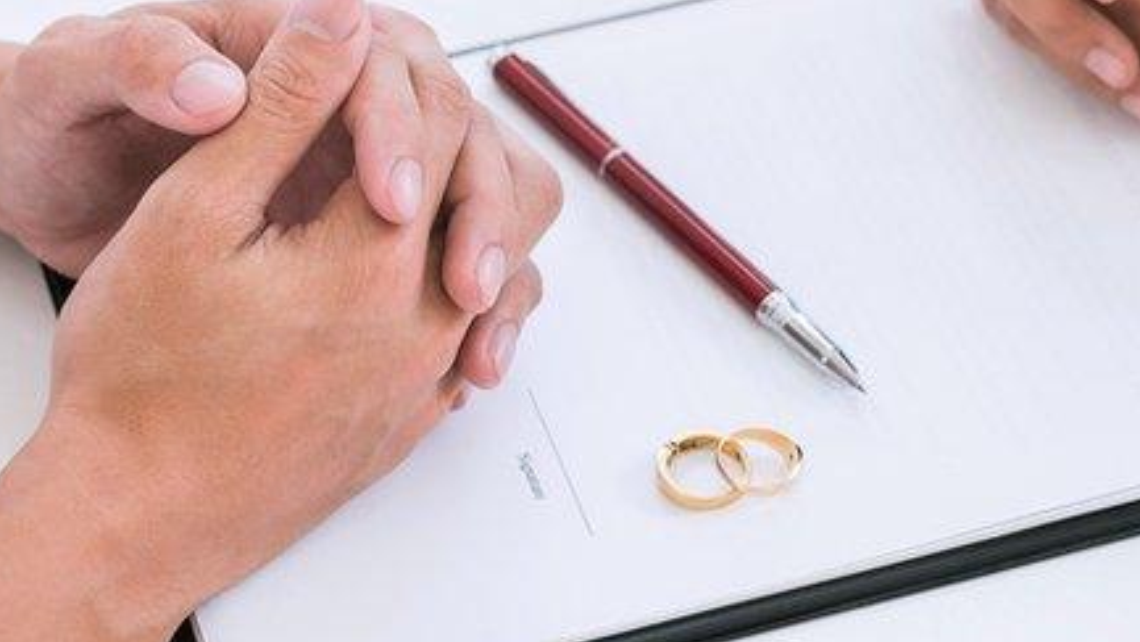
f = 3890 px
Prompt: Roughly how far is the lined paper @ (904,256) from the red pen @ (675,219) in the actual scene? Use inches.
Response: 2.1 in.

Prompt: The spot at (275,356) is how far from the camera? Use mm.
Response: 836 mm.

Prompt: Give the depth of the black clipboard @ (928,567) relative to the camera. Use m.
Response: 0.845 m.

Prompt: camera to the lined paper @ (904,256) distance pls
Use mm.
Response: 906 mm.

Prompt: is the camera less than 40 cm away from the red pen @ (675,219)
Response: No.

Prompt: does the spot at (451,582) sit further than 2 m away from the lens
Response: No.

